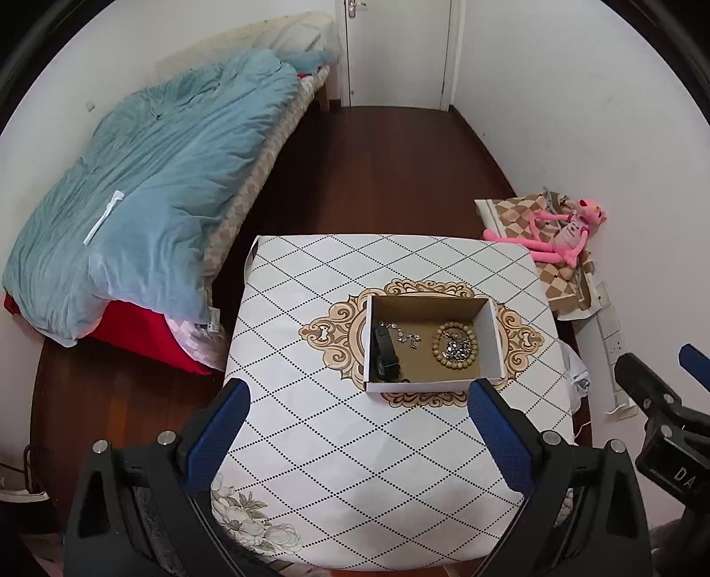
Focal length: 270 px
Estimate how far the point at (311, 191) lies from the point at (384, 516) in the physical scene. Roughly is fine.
approximately 1.32 metres
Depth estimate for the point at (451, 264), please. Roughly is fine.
approximately 0.47 metres
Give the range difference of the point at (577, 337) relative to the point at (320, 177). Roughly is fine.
approximately -0.59 metres
